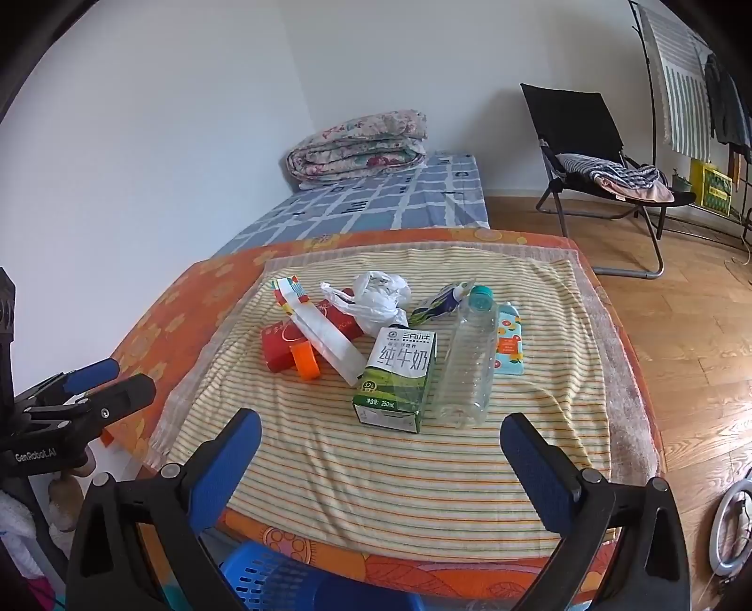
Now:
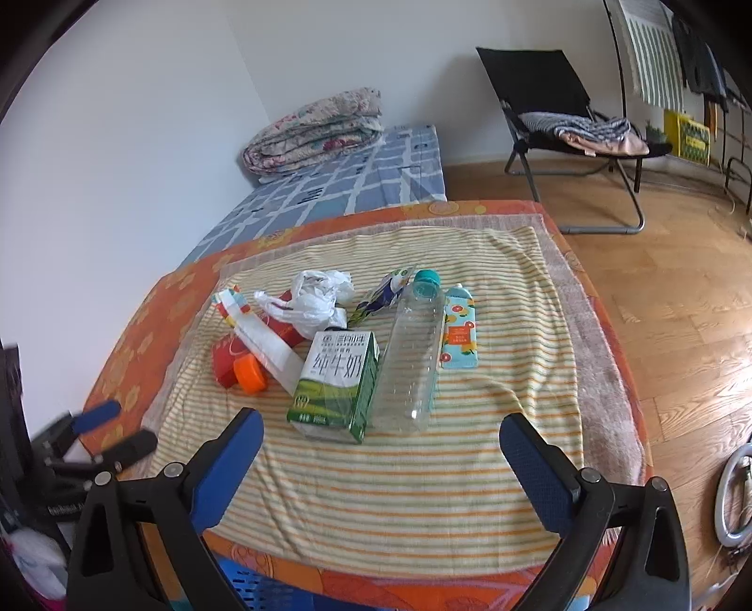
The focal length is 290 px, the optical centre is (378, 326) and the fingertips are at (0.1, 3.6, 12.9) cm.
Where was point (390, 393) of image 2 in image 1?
[451, 387]
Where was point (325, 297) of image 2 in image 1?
[390, 297]
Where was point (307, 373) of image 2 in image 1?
[374, 362]
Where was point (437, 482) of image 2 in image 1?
[488, 471]
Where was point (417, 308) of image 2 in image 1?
[472, 319]
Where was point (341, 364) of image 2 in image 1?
[408, 357]
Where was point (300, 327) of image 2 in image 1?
[363, 322]
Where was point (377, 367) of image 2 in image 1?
[436, 366]
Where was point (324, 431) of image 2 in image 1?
[384, 418]
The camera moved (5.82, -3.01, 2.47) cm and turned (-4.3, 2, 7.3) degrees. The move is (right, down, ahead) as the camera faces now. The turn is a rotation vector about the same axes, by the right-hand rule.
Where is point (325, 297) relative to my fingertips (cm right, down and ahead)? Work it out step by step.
In image 1: (390, 297)
Lens distortion: small
Corrected for the turn = (390, 297) rotated by (4.3, -2, -7.3) degrees = (375, 274)
Parallax in x = 375 − 325 = 50 px
Pixels from centre = 375 − 378 = -3 px
Depth = (focal length × move right − pixels from centre × move ahead) / parallax = (290 × 5.82 − (-3) × 2.47) / 50 = (1687.8 − (-7.41)) / 50 = 1695.21 / 50 = 33.9 cm
Right of the camera ≈ -6.4 cm
Down from the camera ≈ -3.5 cm
Offset = (right, down, depth) − fingertips = (-6.4, -3.5, 33.9) − (0.1, 3.6, 12.9) = (-6.5, -7.1, 21.0) cm
Would the fingertips close on that exact spot? no
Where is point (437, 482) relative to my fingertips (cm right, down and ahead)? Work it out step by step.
In image 1: (488, 471)
Lens distortion: noticeable, but triangulation still works here
Corrected for the turn = (488, 471) rotated by (4.3, -2, -7.3) degrees = (489, 429)
Parallax in y = 429 − 482 = -53 px
Pixels from centre = 429 − 326 = 103 px
Depth = (focal length × move down − pixels from centre × move ahead) / parallax = (290 × (-3.01) − 103 × 2.47) / (-53) = (-872.9 − 254.41) / (-53) = -1127.31 / (-53) = 21.3 cm
Right of the camera ≈ 4.9 cm
Down from the camera ≈ 13.0 cm
Offset = (right, down, depth) − fingertips = (4.9, 13.0, 21.3) − (0.1, 3.6, 12.9) = (4.8, 9.4, 8.4) cm
Would the fingertips close on that exact spot? no
